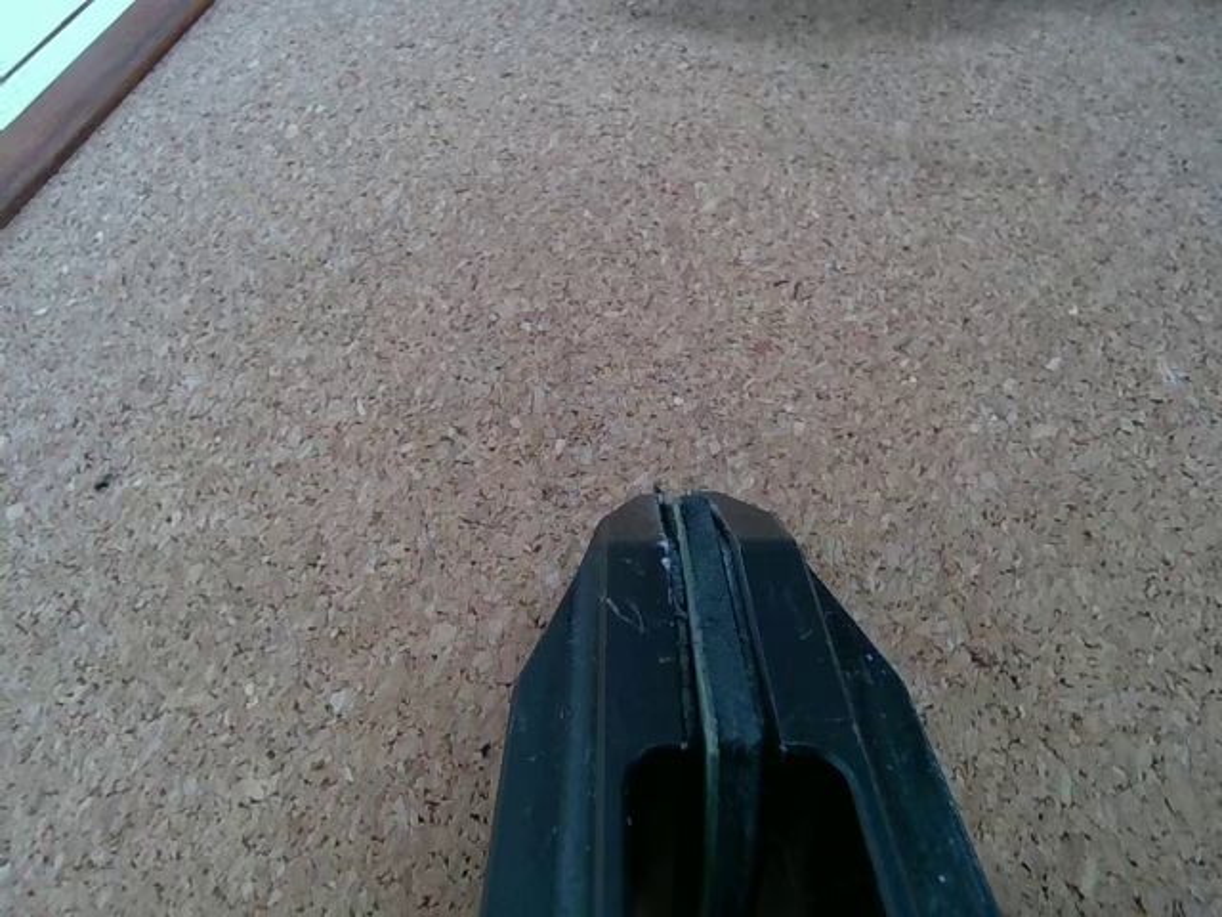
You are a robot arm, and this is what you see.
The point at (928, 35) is 0 millimetres above the table.
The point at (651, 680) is 33 millimetres above the table.
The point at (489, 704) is 0 millimetres above the table.
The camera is 97 millimetres above the table.
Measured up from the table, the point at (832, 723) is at 33 millimetres.
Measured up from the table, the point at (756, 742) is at 34 millimetres.
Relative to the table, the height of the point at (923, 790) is 33 millimetres.
